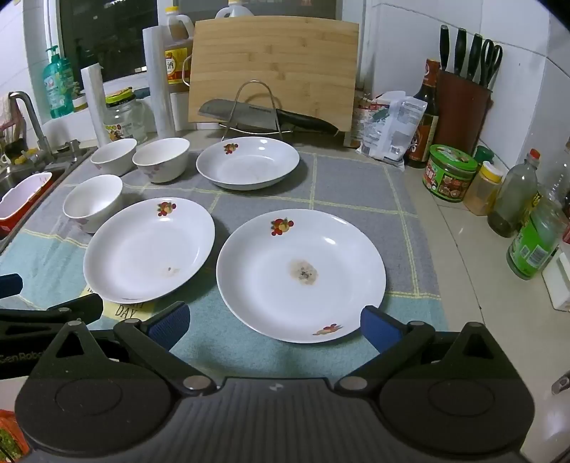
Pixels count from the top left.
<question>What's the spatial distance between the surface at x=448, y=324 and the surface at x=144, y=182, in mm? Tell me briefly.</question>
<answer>They're about 535 mm apart.</answer>
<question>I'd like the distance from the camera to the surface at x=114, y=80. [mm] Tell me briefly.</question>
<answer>Depth: 626 mm.</answer>
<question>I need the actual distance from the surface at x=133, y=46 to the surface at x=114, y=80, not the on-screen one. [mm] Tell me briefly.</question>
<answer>Straight line: 136 mm.</answer>
